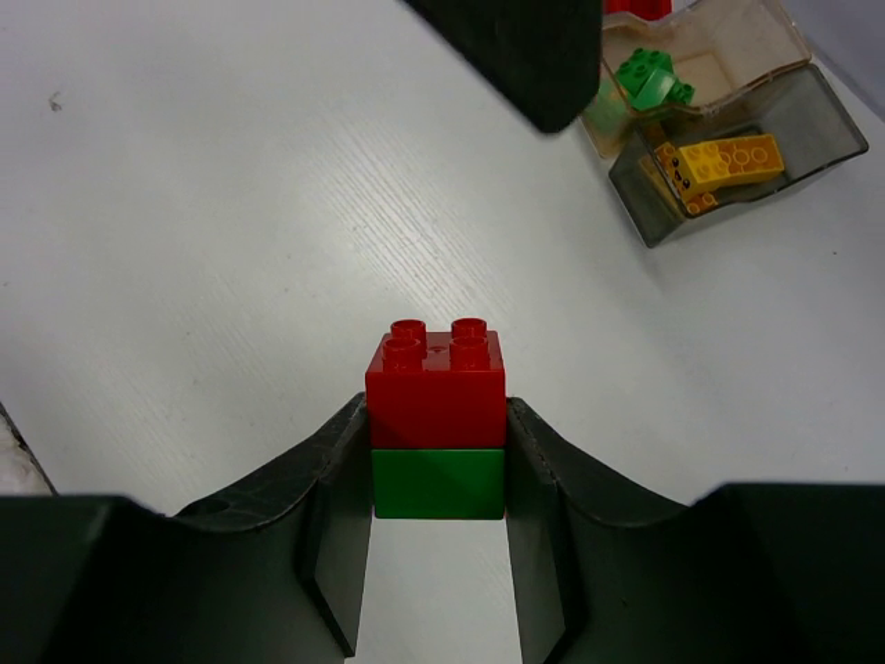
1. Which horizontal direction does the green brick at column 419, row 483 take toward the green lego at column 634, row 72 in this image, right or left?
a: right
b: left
a
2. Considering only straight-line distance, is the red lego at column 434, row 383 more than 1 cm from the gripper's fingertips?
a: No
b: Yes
b
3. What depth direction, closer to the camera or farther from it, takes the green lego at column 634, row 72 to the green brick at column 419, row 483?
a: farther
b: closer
b
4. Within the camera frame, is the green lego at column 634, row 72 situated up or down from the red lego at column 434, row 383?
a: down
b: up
b
